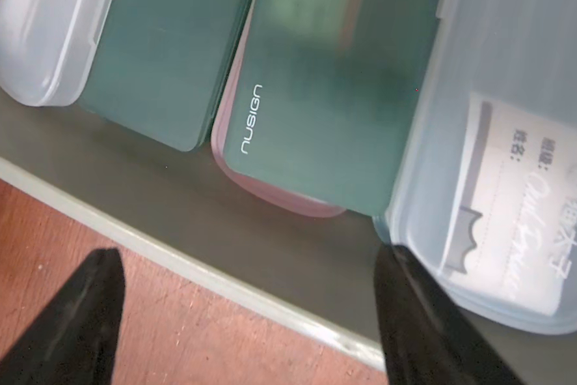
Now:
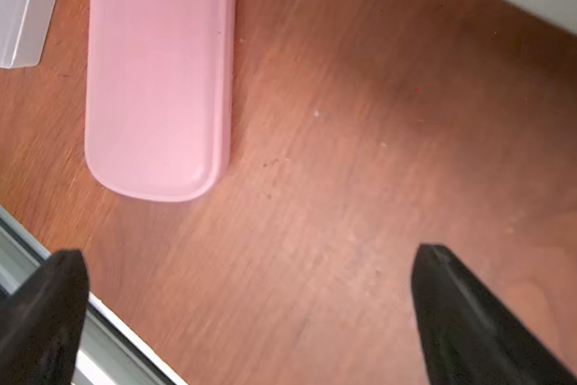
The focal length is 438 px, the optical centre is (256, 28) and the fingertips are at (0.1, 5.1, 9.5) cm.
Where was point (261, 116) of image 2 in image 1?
[0, 275]
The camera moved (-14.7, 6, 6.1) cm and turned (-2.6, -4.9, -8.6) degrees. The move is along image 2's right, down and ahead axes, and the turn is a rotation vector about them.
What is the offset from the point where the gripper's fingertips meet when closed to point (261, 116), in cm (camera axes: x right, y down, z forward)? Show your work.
In image 1: (0, 275)
Lens distortion: small
With the camera's turn undone = (0, 275) rotated by (2.6, 4.9, 8.6) degrees = (23, 204)
Disparity in x = 23 − 261 = -238 px
Pixels from centre = 23 − 256 = -233 px
Depth = (focal length × move right − pixels from centre × move ahead) ÷ disparity = (438 × (-14.7) − (-233) × 6.1) ÷ (-238) = (-6438.6 − (-1421.3)) ÷ (-238) = -5017.3 ÷ (-238) = 21.1 cm
Right of the camera ≈ 0.2 cm
Down from the camera ≈ 4.0 cm
From the fingertips = (right, down, depth) − fingertips = (0.2, 4.0, 21.1) − (0.1, 5.1, 9.5) = (0.1, -1.1, 11.6) cm
Between the fingers? no
